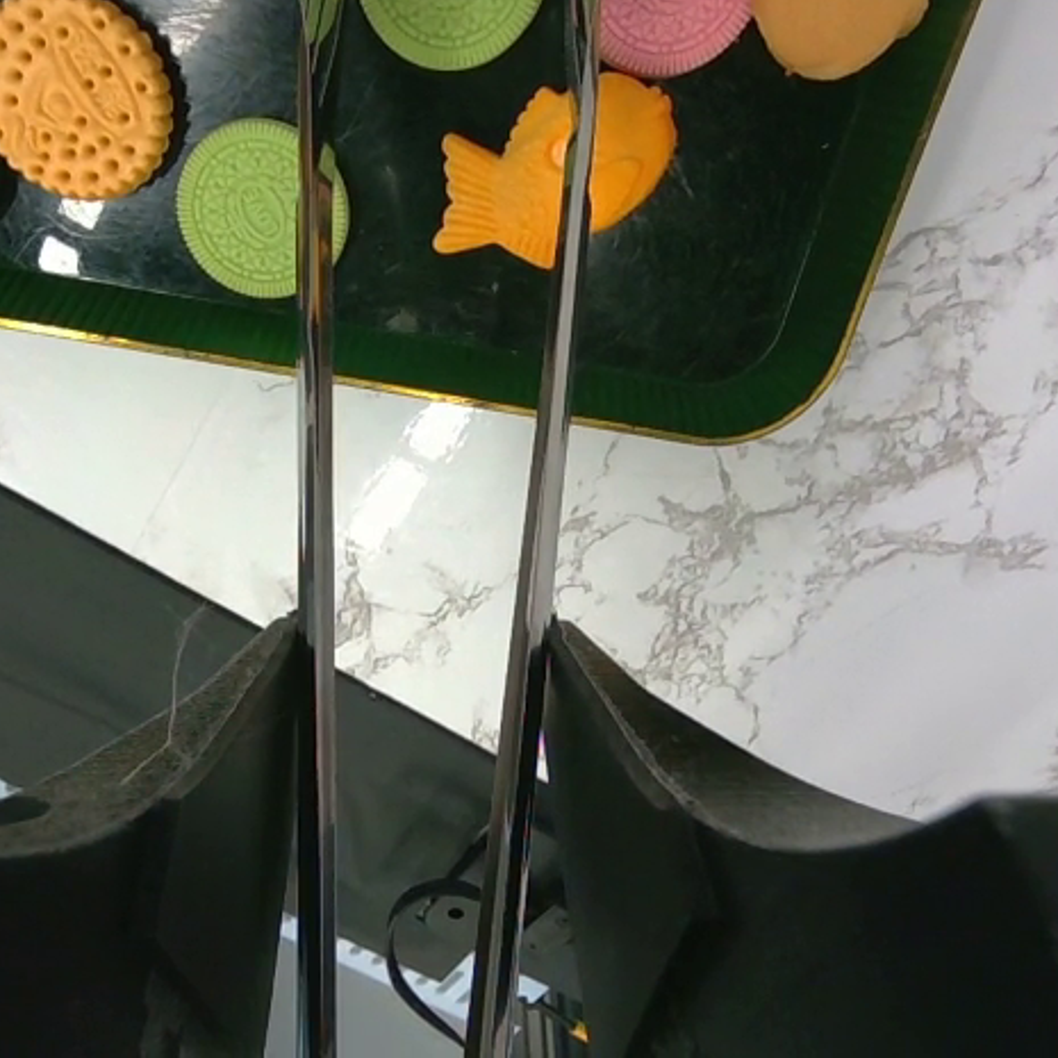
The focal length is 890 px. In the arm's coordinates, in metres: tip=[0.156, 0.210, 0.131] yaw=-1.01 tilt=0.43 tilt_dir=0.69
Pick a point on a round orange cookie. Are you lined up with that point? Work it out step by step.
Round orange cookie: pixel (69, 85)
Going straight down, the gripper lands at: (449, 404)
Gap right in the picture: about -0.091 m
Gap up in the picture: about 0.086 m
Picture right, in the arm's axes = (cos(yaw), sin(yaw)) = (cos(-1.01), sin(-1.01)) = (0.532, -0.847)
Picture up, in the arm's axes = (-sin(yaw), cos(yaw)) = (0.847, 0.532)
Move = gap right * picture right + gap up * picture up = -0.091 * (0.532, -0.847) + 0.086 * (0.847, 0.532) = (0.024, 0.123) m
Target = tip + move = (0.156, 0.210) + (0.024, 0.123) = (0.180, 0.333) m
Length of the move = sqrt(0.024^2 + 0.123^2) = 0.125 m
Lined up (within 0.02 m)? 0.125 >= 0.02, so no
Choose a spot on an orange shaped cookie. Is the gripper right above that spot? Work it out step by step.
Orange shaped cookie: pixel (829, 21)
Going straight down, the gripper lands at: (449, 404)
Gap right in the picture: about 0.084 m
Gap up in the picture: about 0.098 m
Picture right, in the arm's axes = (cos(yaw), sin(yaw)) = (cos(-1.01), sin(-1.01)) = (0.532, -0.847)
Picture up, in the arm's axes = (-sin(yaw), cos(yaw)) = (0.847, 0.532)
Move = gap right * picture right + gap up * picture up = 0.084 * (0.532, -0.847) + 0.098 * (0.847, 0.532) = (0.128, -0.019) m
Target = tip + move = (0.156, 0.210) + (0.128, -0.019) = (0.284, 0.191) m
Length of the move = sqrt(0.128^2 + (-0.019)^2) = 0.129 m
Lined up (within 0.02 m)? 0.129 >= 0.02, so no
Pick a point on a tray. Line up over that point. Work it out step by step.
Tray: pixel (726, 290)
Going straight down, the gripper lands at: (449, 404)
Gap right in the picture: about 0.074 m
Gap up in the picture: about 0.035 m
Picture right, in the arm's axes = (cos(yaw), sin(yaw)) = (cos(-1.01), sin(-1.01)) = (0.532, -0.847)
Picture up, in the arm's axes = (-sin(yaw), cos(yaw)) = (0.847, 0.532)
Move = gap right * picture right + gap up * picture up = 0.074 * (0.532, -0.847) + 0.035 * (0.847, 0.532) = (0.069, -0.044) m
Target = tip + move = (0.156, 0.210) + (0.069, -0.044) = (0.225, 0.166) m
Length of the move = sqrt(0.069^2 + (-0.044)^2) = 0.082 m
Already lined up (within 0.02 m)? 0.082 >= 0.02, so no
